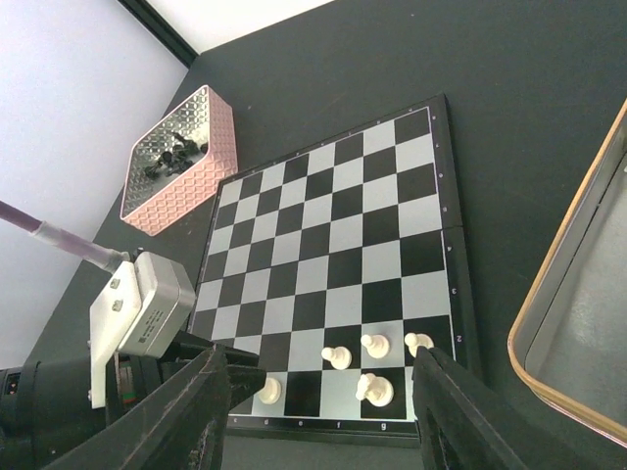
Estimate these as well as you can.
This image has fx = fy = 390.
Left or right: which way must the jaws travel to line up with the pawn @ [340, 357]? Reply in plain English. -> Easy: right.
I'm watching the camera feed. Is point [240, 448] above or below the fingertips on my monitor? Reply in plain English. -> In the image, point [240, 448] is below the fingertips.
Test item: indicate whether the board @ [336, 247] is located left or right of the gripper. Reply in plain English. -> My answer: right.
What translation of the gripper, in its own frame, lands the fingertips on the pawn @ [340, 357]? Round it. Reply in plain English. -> Using the gripper's own axes, the move from the fingertips to the pawn @ [340, 357] is 2 cm to the right, 12 cm down and 13 cm forward.
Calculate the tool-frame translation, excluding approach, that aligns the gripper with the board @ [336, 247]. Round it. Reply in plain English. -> You'd move 2 cm to the right and 8 cm down.
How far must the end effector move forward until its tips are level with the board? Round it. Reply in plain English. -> 22 cm ahead.
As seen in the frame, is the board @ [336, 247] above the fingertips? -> Yes.
